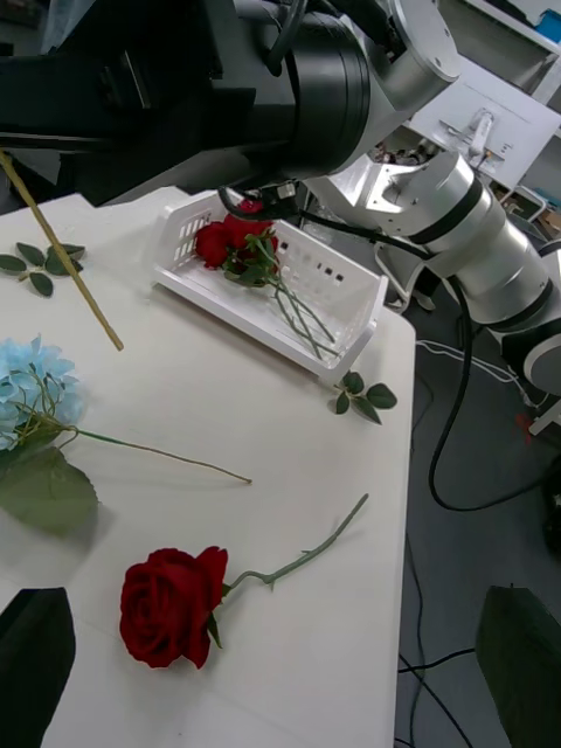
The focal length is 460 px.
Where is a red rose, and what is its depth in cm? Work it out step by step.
Position in the image: (171, 602)
Edge pixels: (120, 604), (214, 609)
Apparent size = √((214 - 120)² + (609 - 604)²) = 94 px
True size ≈ 7.1 cm
Depth = focal length × true size / apparent size = 460 × 7.1 / 94 = 34.7 cm
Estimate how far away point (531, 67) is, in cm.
422.0
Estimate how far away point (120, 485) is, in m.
0.46
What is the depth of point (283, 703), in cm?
37.3
